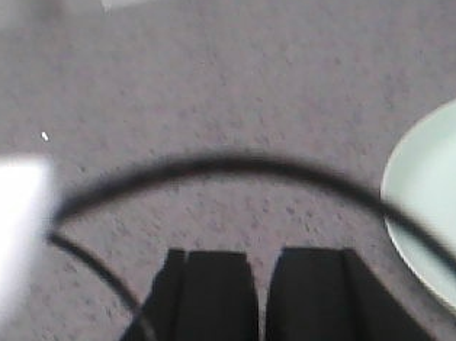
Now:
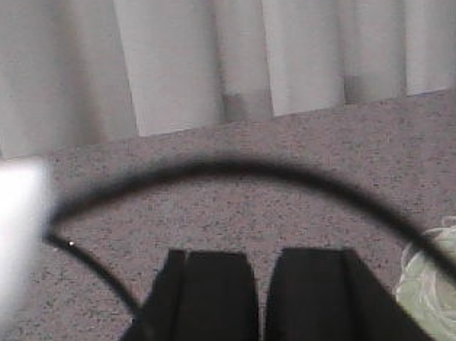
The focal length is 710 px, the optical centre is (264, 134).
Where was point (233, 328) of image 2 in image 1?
on the gripper
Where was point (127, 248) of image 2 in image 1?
[102, 140]
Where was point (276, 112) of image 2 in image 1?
out of view
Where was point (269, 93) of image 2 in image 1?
out of view
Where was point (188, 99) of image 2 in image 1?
out of view
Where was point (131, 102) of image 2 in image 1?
out of view
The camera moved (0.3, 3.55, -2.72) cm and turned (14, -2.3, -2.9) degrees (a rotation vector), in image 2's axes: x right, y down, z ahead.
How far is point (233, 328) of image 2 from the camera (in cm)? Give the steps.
In image 1: it moves with the camera, so can't triangulate
Estimated depth ≈ 9.3 cm
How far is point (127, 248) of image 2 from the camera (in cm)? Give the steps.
In image 1: (102, 140)
Lens distortion: small
With the camera's turn undone = (102, 140) rotated by (-14, 2.3, 2.9) degrees = (123, 309)
Parallax in y = 309 − 248 = 61 px
Pixels from centre = 309 − 134 = 175 px
Depth = (focal length × move down − pixels from centre × move ahead) ÷ parallax = (710 × 3.55 − 175 × (-2.72)) ÷ 61 = (2520.5 − (-476)) ÷ 61 = 2996.5 ÷ 61 = 49.1 cm
